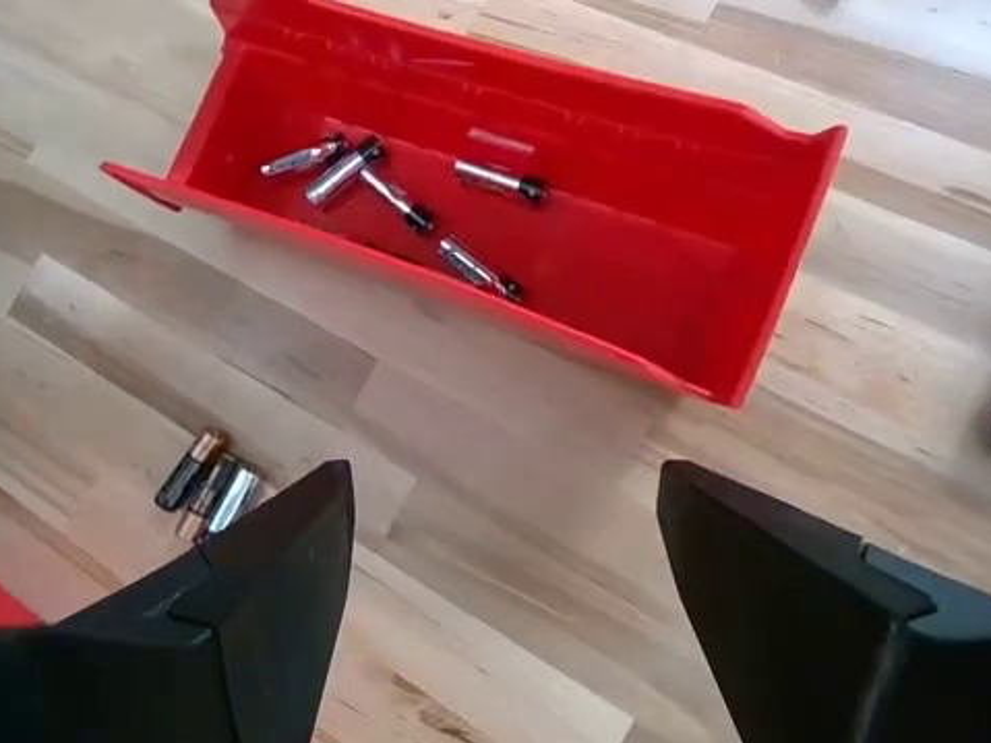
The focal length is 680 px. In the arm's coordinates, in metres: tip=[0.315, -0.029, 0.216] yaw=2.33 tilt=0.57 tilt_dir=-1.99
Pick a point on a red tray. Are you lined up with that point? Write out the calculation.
Red tray: at (654, 255)
Where the gripper would land: (588, 486)
Error right in the picture ≈ 0.035 m
Error up in the picture ≈ 0.113 m
Picture right, in the arm's axes = (cos(yaw), sin(yaw)) = (cos(2.33), sin(2.33)) = (-0.688, 0.725)
Picture up, in the arm's axes = (-sin(yaw), cos(yaw)) = (-0.725, -0.688)
Move = error right × picture right + error up × picture up = 0.035 × (-0.688, 0.725) + 0.113 × (-0.725, -0.688) = (-0.106, -0.052) m
Goal = tip + move = (0.315, -0.029) + (-0.106, -0.052) = (0.209, -0.081) m
Distance to move = √((-0.106)² + (-0.052)²) = 0.118 m
Lined up (within 0.02 m)? 0.118 ≥ 0.02, so no
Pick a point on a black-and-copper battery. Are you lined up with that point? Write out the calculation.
Black-and-copper battery: at (185, 479)
Where the gripper would land: (588, 486)
Error right in the picture ≈ -0.210 m
Error up in the picture ≈ 0.002 m
Picture right, in the arm's axes = (cos(yaw), sin(yaw)) = (cos(2.33), sin(2.33)) = (-0.688, 0.725)
Picture up, in the arm's axes = (-sin(yaw), cos(yaw)) = (-0.725, -0.688)
Move = error right × picture right + error up × picture up = -0.210 × (-0.688, 0.725) + 0.002 × (-0.725, -0.688) = (0.143, -0.154) m
Goal = tip + move = (0.315, -0.029) + (0.143, -0.154) = (0.458, -0.183) m
Distance to move = √(0.143² + (-0.154)²) = 0.210 m
Lined up (within 0.02 m)? 0.210 ≥ 0.02, so no
